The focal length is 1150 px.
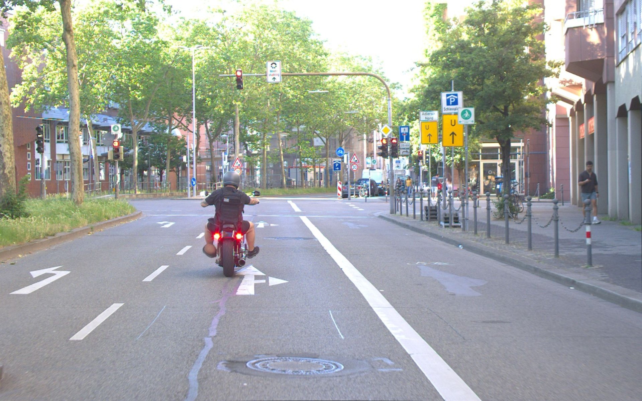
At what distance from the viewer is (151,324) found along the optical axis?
12.1 meters

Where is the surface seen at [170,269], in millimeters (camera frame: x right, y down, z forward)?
(-2528, 1231, 19465)

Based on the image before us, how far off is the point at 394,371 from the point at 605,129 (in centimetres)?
3240

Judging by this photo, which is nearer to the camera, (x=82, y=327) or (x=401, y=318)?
(x=82, y=327)

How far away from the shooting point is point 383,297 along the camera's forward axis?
15.1 m

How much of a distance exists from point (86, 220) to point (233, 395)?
24.8 meters

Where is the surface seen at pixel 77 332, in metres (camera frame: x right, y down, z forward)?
(-2.43, 1.37, 11.52)

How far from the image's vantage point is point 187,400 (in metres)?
8.05

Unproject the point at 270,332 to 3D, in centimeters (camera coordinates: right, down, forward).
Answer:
(-49, 136, 1155)

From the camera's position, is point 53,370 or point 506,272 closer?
point 53,370

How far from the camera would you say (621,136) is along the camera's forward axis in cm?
3500

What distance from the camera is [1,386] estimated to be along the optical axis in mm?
8125

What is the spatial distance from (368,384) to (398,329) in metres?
3.16

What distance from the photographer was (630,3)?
1311 inches

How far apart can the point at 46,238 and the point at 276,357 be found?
53.0ft

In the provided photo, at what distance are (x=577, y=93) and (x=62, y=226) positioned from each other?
25.4 m

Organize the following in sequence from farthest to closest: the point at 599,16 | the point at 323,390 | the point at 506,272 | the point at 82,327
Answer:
the point at 599,16 → the point at 506,272 → the point at 82,327 → the point at 323,390

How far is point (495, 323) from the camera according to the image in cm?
1258

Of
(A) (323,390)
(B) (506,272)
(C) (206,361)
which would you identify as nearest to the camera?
(A) (323,390)

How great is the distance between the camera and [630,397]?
27.2 feet

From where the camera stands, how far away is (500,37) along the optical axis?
36489 millimetres

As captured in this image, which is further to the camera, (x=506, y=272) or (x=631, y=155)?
(x=631, y=155)

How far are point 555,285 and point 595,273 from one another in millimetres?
683
